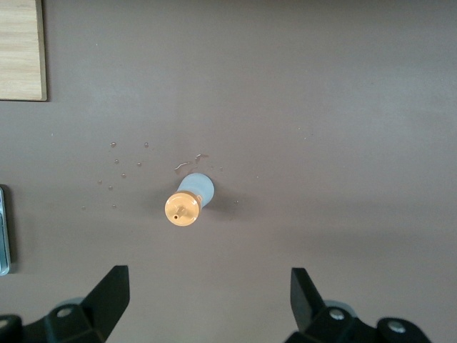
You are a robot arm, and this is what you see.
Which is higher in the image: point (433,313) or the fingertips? The fingertips.
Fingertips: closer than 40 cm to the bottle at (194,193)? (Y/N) Y.
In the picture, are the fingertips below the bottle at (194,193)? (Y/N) Y.
